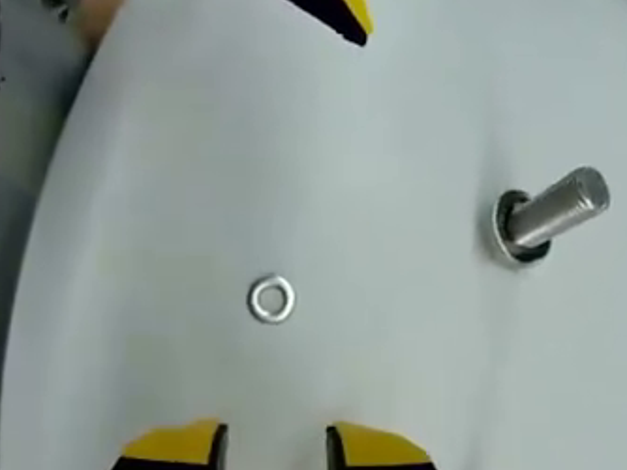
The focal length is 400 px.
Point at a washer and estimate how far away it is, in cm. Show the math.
Position in the image: (271, 297)
Opposite edges: (248, 308), (292, 293)
Apparent size = √((292 − 248)² + (308 − 293)²) = 46 px
True size ≈ 1.9 cm
Depth = focal length × true size / apparent size = 400 × 1.9 / 46 = 16.5 cm
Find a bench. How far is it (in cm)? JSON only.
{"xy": [434, 19], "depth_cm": 20.6}
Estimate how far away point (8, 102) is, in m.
0.170
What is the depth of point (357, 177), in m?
0.177
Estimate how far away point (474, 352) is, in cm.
15.8
